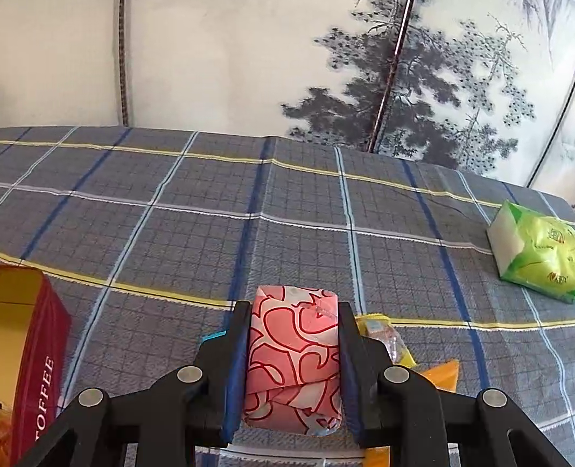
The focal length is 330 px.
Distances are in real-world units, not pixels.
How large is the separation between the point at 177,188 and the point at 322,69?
0.344m

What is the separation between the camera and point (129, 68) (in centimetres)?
52.1

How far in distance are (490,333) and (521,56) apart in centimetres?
58.1

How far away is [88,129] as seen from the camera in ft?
1.424

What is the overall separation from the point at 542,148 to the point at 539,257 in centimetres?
57.6

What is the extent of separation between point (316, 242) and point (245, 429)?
186 millimetres

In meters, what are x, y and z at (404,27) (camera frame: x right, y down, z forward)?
(0.198, -0.348, 0.458)

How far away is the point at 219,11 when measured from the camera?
0.457m

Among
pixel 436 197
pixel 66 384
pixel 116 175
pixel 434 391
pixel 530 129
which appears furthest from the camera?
pixel 530 129

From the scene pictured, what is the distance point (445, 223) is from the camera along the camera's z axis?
37.2 centimetres

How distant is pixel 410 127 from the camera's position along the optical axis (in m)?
0.594

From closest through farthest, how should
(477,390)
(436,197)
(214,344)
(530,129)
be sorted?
(214,344) → (477,390) → (436,197) → (530,129)

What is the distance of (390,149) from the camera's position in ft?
2.049

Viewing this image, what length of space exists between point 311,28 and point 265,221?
364mm

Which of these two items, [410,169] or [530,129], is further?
[530,129]

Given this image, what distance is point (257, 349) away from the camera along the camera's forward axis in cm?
10.0

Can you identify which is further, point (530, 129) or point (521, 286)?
point (530, 129)

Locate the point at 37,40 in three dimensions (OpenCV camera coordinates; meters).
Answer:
(-0.519, -0.395, 0.449)

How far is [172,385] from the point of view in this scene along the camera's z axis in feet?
0.234

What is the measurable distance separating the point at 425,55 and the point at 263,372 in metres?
0.590

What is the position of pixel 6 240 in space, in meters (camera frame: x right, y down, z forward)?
(-0.291, 0.009, 0.251)

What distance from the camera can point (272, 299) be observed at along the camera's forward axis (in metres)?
0.112

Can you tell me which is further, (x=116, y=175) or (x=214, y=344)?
(x=116, y=175)
